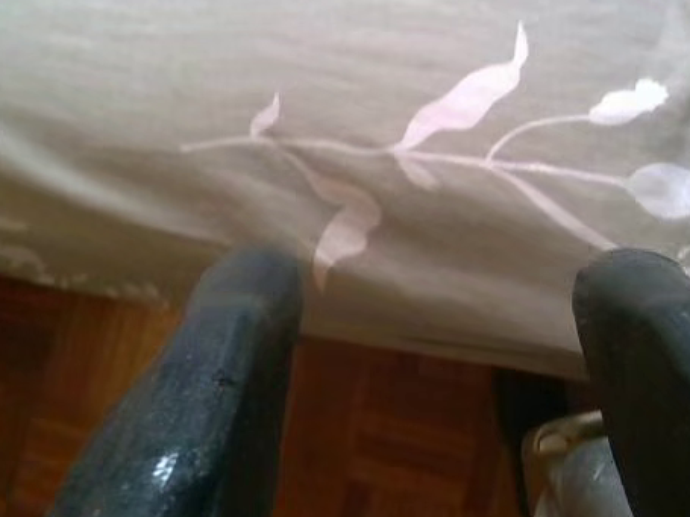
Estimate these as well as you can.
depth of the surface at x=584, y=173 - 23.4 centimeters
the surface at x=649, y=269 range from camera - 8.5 centimeters
sensor-to-surface at x=458, y=222 distance - 25.0 centimeters
the surface at x=349, y=14 camera range - 26.3 centimeters
depth at the surface at x=222, y=44 - 27.4 centimeters
the surface at x=296, y=58 z-depth - 26.6 centimeters
distance from camera to the surface at x=340, y=184 - 26.3 centimeters
Euclidean distance the surface at x=584, y=173 to the surface at x=296, y=58 - 13.3 centimeters
